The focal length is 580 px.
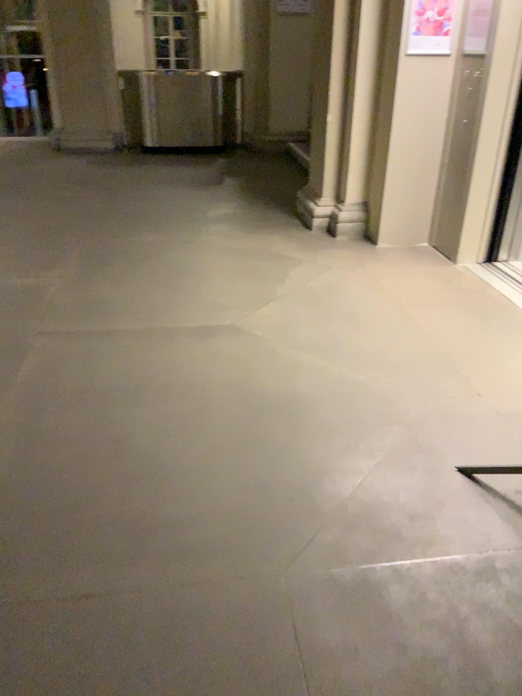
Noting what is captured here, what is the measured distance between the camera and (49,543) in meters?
1.79

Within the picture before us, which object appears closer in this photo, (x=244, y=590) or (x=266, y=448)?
(x=244, y=590)

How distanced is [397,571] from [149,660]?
745 millimetres

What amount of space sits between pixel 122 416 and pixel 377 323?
61.2 inches

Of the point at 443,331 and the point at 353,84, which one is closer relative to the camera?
the point at 443,331

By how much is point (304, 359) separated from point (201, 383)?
55cm

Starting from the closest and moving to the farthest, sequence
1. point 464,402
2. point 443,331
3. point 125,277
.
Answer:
point 464,402
point 443,331
point 125,277

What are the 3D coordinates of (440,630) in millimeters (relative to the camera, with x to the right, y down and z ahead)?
(483, 776, 1552)

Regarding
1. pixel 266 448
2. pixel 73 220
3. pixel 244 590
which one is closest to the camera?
pixel 244 590

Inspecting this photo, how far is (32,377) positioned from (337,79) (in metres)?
3.27

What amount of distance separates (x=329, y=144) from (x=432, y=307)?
6.24 ft

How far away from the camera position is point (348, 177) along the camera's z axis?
4.62 meters

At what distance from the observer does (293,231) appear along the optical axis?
4.82m

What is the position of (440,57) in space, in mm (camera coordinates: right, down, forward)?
(1233, -1935, 3963)

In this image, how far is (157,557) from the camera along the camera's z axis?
1.76m

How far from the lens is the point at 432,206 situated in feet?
14.5

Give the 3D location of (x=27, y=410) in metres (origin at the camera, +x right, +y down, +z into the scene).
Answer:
(-0.98, 0.29, 2.44)

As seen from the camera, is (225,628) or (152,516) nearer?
(225,628)

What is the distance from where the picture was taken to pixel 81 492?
2002 mm

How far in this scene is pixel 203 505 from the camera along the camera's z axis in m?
1.96

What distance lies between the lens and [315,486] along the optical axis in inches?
81.0

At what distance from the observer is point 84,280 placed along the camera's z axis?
12.3ft

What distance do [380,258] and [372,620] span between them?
3.08m
